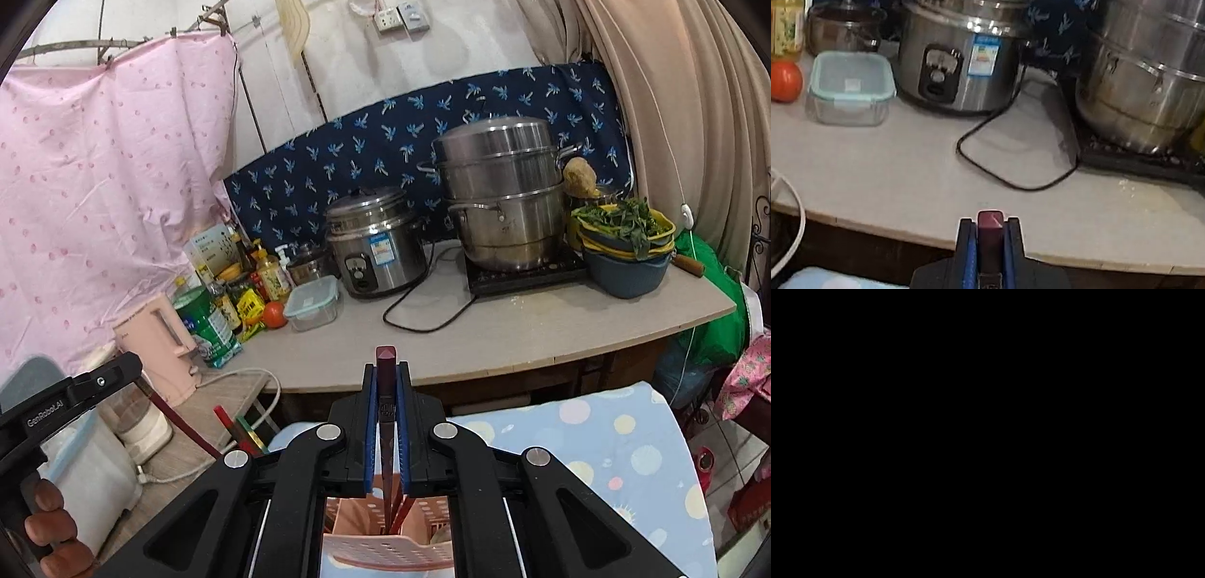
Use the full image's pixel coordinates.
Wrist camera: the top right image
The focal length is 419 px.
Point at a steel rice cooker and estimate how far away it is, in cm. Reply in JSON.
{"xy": [965, 46], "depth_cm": 71.1}
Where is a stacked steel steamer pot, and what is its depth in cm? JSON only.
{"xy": [1161, 55], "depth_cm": 62.9}
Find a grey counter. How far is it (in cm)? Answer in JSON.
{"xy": [920, 177], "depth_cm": 61.3}
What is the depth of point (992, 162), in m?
0.69
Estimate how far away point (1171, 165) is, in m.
0.72
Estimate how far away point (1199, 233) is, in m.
0.62
